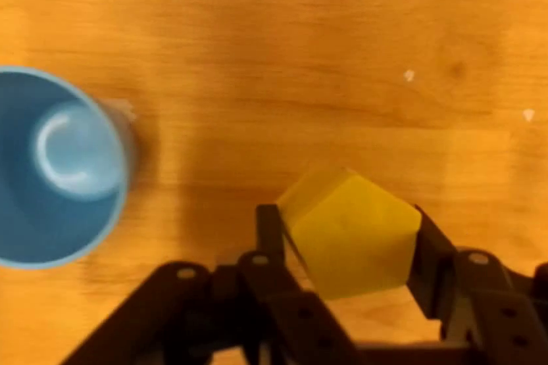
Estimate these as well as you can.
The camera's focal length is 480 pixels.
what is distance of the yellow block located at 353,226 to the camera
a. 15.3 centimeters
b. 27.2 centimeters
a
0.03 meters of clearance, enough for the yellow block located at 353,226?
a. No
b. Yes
a
